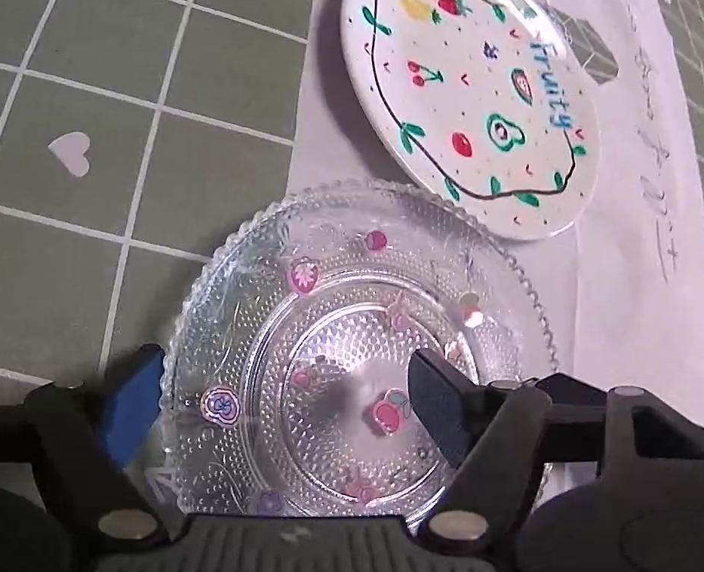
The distance from the camera to the spot at (232, 406) is seventeen centimetres.
For the spot at (466, 0) versus the spot at (26, 227), closer to the camera is the spot at (26, 227).
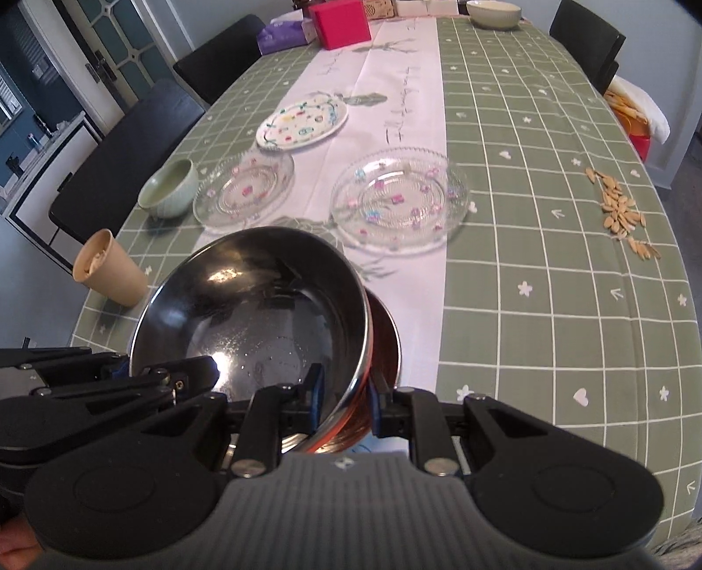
The distance from the camera to the spot at (445, 433) is seven centimetres.
For the spot at (90, 378) versus the spot at (353, 560), closer to the camera is the spot at (353, 560).
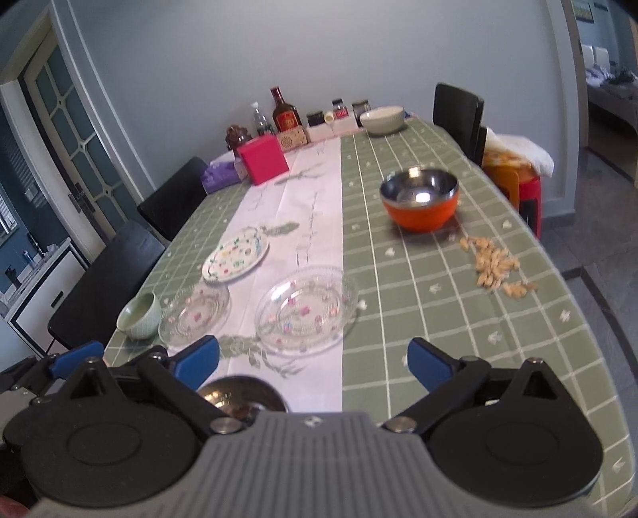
The distance from the camera to the spot at (509, 235) is thirty-eight centimetres.
For the spot at (359, 247) versus the spot at (386, 55), closer to the camera is the spot at (359, 247).
